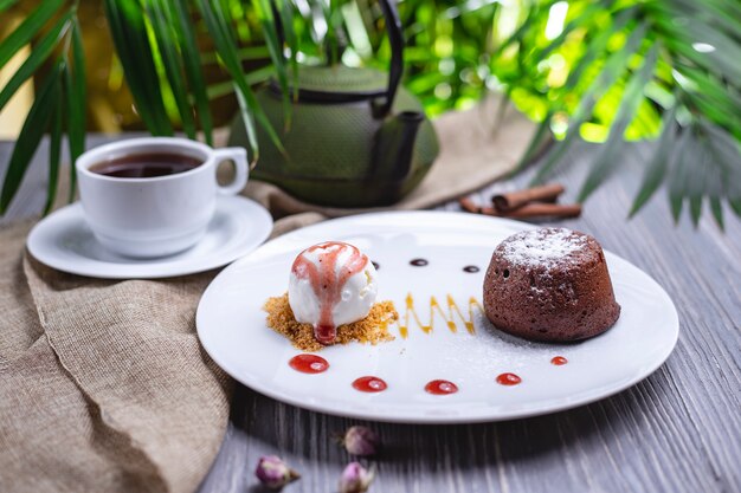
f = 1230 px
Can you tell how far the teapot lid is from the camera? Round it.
88 centimeters

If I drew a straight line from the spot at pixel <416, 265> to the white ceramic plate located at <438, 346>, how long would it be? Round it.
12 centimeters

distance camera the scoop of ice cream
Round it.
69 centimeters

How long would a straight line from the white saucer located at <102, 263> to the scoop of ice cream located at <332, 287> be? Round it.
18 centimeters

